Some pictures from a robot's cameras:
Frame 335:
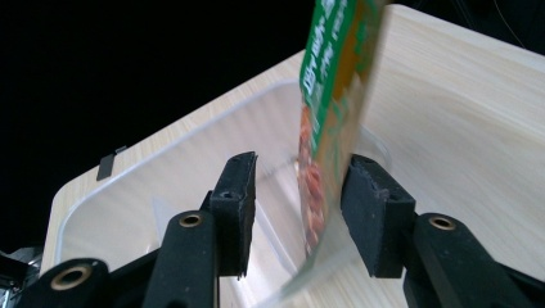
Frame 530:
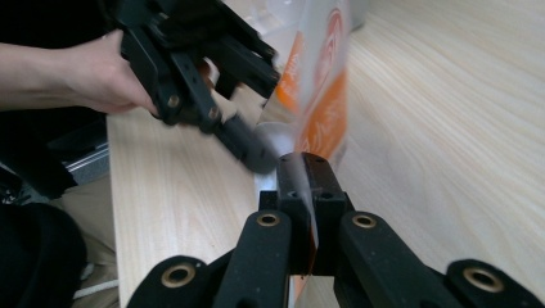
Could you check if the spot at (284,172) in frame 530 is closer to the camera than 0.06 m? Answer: no
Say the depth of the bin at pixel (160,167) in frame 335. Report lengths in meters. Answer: Somewhere near 0.250 m.
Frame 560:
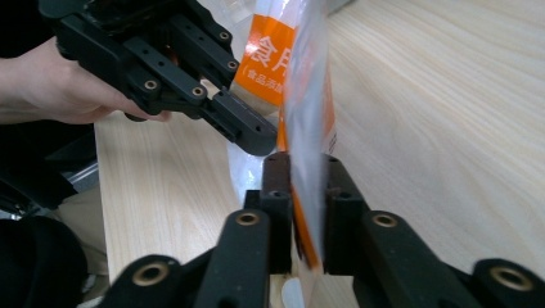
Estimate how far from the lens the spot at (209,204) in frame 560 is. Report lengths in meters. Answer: 0.225 m.
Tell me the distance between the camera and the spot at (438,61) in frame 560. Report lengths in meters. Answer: The camera is 0.239 m from the spot at (438,61) in frame 560.
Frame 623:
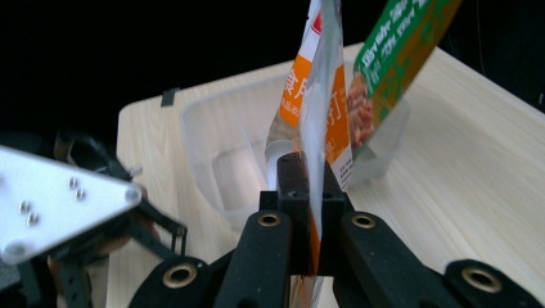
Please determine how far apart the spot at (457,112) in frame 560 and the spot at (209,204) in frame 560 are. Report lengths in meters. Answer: That's roughly 0.204 m.
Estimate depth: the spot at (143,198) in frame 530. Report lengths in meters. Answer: The spot at (143,198) in frame 530 sits about 0.265 m away.
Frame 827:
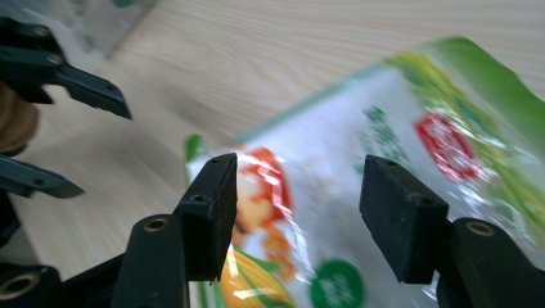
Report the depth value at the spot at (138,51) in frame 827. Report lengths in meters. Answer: Estimated at 0.343 m.
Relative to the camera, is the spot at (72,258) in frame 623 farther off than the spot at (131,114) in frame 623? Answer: no
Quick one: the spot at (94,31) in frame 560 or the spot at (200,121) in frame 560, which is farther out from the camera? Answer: My answer is the spot at (200,121) in frame 560.
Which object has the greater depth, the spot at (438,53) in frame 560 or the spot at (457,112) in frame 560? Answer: The spot at (438,53) in frame 560 is more distant.
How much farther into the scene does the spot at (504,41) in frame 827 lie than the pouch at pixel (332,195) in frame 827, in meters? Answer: Approximately 0.039 m.
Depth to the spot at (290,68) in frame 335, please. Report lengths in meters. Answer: It's roughly 0.419 m from the lens.
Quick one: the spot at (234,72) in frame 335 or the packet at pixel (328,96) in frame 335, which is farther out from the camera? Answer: My answer is the spot at (234,72) in frame 335.
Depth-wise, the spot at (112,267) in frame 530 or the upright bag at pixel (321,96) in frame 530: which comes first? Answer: The upright bag at pixel (321,96) in frame 530 sits closer.
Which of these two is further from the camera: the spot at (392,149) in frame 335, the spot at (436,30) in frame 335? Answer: That would be the spot at (436,30) in frame 335.
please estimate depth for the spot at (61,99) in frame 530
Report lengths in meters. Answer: Estimated at 0.247 m.
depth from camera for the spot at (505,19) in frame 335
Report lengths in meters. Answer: The spot at (505,19) in frame 335 sits about 1.010 m away.
